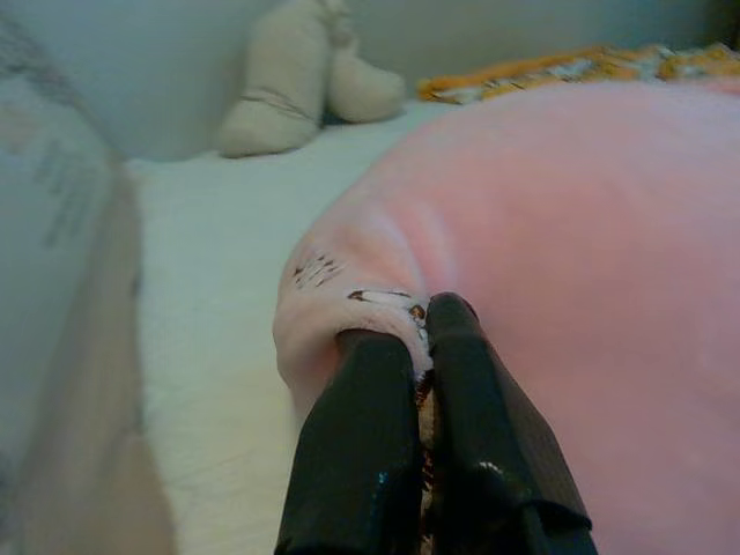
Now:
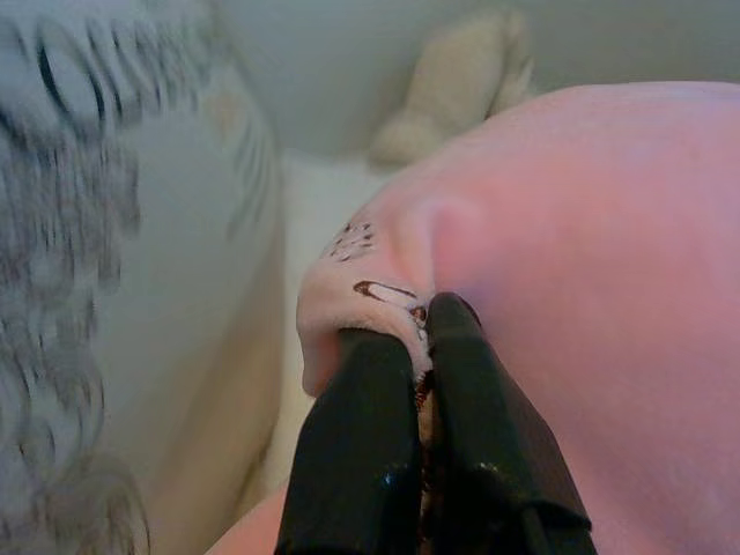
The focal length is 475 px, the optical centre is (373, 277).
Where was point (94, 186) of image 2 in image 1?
out of view
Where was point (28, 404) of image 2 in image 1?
out of view
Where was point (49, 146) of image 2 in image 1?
out of view
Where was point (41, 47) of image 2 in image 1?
out of view
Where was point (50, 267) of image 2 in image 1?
out of view
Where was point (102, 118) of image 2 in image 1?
out of view
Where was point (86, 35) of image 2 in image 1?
out of view
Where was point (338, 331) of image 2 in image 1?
on the gripper
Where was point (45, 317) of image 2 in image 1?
out of view
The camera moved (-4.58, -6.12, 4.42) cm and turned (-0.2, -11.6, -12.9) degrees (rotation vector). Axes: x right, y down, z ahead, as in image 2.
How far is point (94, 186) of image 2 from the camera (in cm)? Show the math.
Same point in image 1: out of view, so can't triangulate
Estimated depth ≈ 26.7 cm
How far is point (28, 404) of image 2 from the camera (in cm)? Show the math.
Same point in image 1: out of view, so can't triangulate
Estimated depth ≈ 17.8 cm
